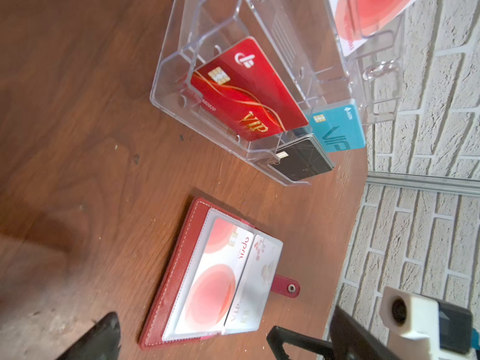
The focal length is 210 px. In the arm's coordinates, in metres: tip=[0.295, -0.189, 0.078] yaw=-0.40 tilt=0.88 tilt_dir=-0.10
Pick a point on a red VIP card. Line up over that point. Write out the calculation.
Red VIP card: at (249, 100)
Going straight down, the gripper lands at: (142, 267)
Offset right in the image ≈ 0.061 m
Offset up in the image ≈ 0.097 m
Image right, in the arm's axes = (cos(yaw), sin(yaw)) = (cos(-0.40), sin(-0.40)) = (0.921, -0.389)
Image up, in the arm's axes = (-sin(yaw), cos(yaw)) = (0.389, 0.921)
Move = offset right × image right + offset up × image up = 0.061 × (0.921, -0.389) + 0.097 × (0.389, 0.921) = (0.094, 0.066) m
Target = tip + move = (0.295, -0.189) + (0.094, 0.066) = (0.389, -0.123) m
Distance to move = √(0.094² + 0.066²) = 0.115 m
Lined up already (within 0.02 m)? 0.115 ≥ 0.02, so no
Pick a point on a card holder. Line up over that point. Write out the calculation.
Card holder: at (171, 296)
Going straight down, the gripper lands at: (142, 267)
Offset right in the image ≈ 0.015 m
Offset up in the image ≈ -0.024 m
Image right, in the arm's axes = (cos(yaw), sin(yaw)) = (cos(-0.40), sin(-0.40)) = (0.921, -0.389)
Image up, in the arm's axes = (-sin(yaw), cos(yaw)) = (0.389, 0.921)
Move = offset right × image right + offset up × image up = 0.015 × (0.921, -0.389) + (-0.024) × (0.389, 0.921) = (0.004, -0.028) m
Target = tip + move = (0.295, -0.189) + (0.004, -0.028) = (0.299, -0.217) m
Distance to move = √(0.004² + (-0.028)²) = 0.028 m
Lined up already (within 0.02 m)? 0.028 ≥ 0.02, so no
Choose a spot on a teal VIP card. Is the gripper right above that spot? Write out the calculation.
Teal VIP card: at (336, 126)
Going straight down, the gripper lands at: (142, 267)
Offset right in the image ≈ 0.157 m
Offset up in the image ≈ 0.086 m
Image right, in the arm's axes = (cos(yaw), sin(yaw)) = (cos(-0.40), sin(-0.40)) = (0.921, -0.389)
Image up, in the arm's axes = (-sin(yaw), cos(yaw)) = (0.389, 0.921)
Move = offset right × image right + offset up × image up = 0.157 × (0.921, -0.389) + 0.086 × (0.389, 0.921) = (0.178, 0.018) m
Target = tip + move = (0.295, -0.189) + (0.178, 0.018) = (0.473, -0.171) m
Distance to move = √(0.178² + 0.018²) = 0.179 m
Lined up (within 0.02 m)? 0.179 ≥ 0.02, so no
